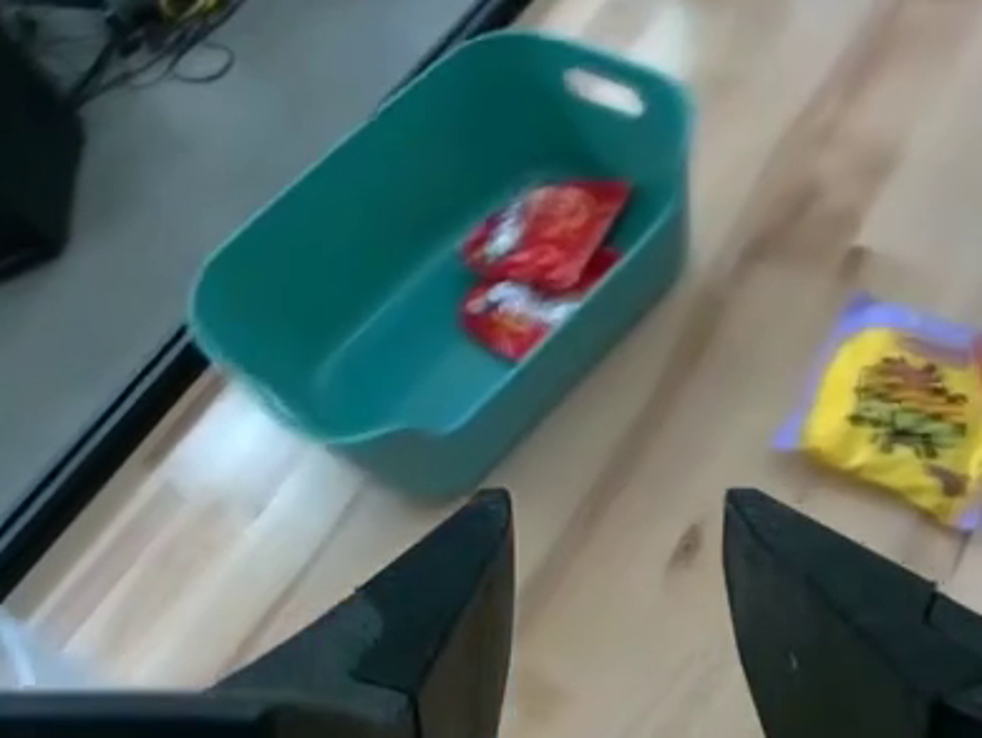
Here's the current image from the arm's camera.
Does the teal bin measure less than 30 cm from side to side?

yes

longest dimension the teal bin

22.0 cm

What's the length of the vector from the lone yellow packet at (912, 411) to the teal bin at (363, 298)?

25.7 cm

